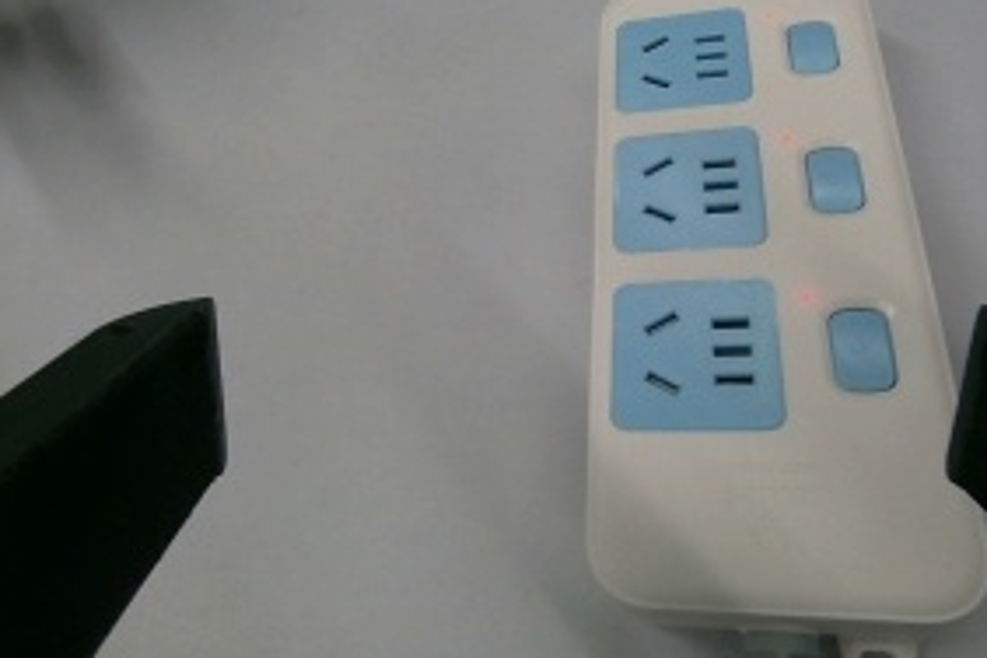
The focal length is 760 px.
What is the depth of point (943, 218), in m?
0.192
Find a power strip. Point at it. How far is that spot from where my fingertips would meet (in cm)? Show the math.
Where the fingertips would meet: pixel (566, 310), depth: about 11.2 cm
Power strip: pixel (782, 519), depth: about 14.0 cm
Ahead = object depth - fingertip depth = 14.0 - 11.2 = 2.8 cm
Right of the fingertips: about 4.2 cm
Down from the fingertips: about 4.0 cm
Straight-line distance = sqrt(ahead^2 + right^2 + down^2) = sqrt(2.8^2 + 4.2^2 + 4.0^2) = 6.4 cm
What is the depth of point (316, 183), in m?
0.256
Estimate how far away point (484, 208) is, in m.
0.232
